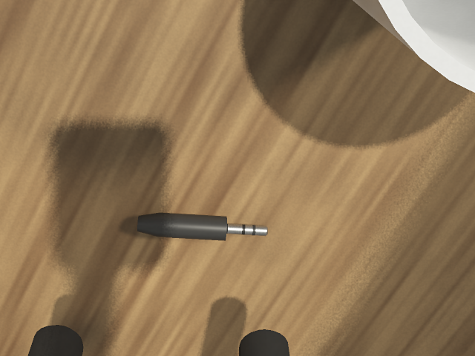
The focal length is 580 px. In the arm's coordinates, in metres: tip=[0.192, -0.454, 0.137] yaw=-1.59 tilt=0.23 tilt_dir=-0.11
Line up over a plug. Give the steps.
Plug: pixel (194, 226)
Going straight down, the gripper lands at: (169, 252)
Gap right in the picture ~ 0.008 m
Gap up in the picture ~ 0.013 m
Picture right, in the arm's axes = (cos(yaw), sin(yaw)) = (cos(-1.59), sin(-1.59)) = (-0.019, -1.000)
Picture up, in the arm's axes = (-sin(yaw), cos(yaw)) = (1.000, -0.019)
Move = gap right * picture right + gap up * picture up = 0.008 * (-0.019, -1.000) + 0.013 * (1.000, -0.019) = (0.013, -0.008) m
Goal = tip + move = (0.192, -0.454) + (0.013, -0.008) = (0.205, -0.462) m
Distance to move = sqrt(0.013**2 + (-0.008)**2) = 0.015 m
Lined up before moving (within 0.02 m)? 0.015 < 0.02, so yes
